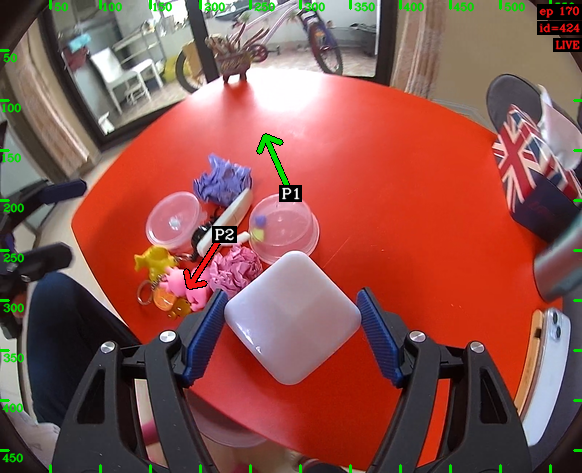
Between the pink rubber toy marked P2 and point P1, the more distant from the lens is point P1.
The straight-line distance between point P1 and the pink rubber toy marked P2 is 20.5 centimeters.
